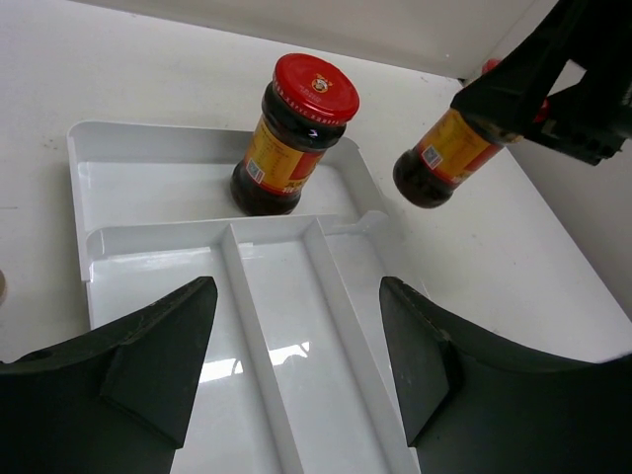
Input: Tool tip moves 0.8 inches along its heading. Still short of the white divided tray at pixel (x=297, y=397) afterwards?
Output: No.
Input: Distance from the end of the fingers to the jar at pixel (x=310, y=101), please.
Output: 6.0 inches.
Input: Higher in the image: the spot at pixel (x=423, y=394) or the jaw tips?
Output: The jaw tips.
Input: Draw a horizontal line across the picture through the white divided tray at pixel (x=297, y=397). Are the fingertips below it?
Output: No.
